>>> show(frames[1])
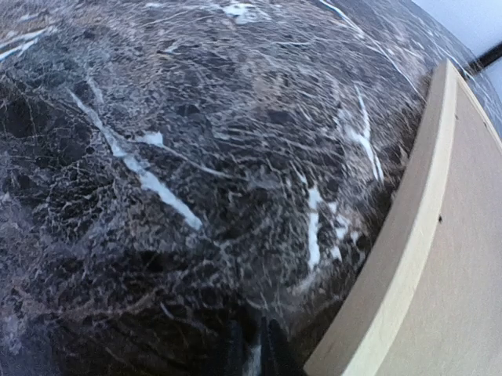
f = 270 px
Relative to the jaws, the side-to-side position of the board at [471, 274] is 159 mm right.
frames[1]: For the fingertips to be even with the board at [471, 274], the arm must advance 39 mm.
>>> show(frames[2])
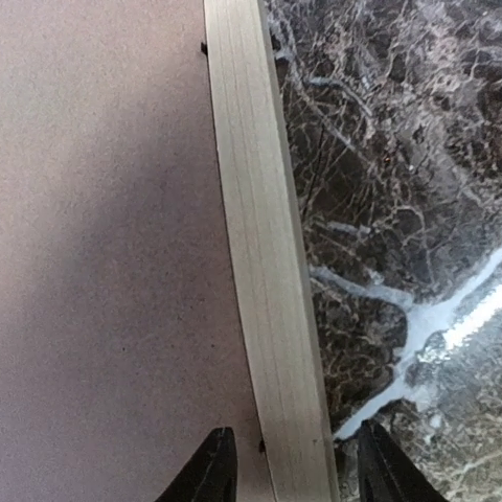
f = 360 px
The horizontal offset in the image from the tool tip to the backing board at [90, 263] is 74 mm left.
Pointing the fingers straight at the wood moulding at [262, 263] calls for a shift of 11 mm left and 37 mm up.
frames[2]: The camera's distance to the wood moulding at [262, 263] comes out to 115 mm.
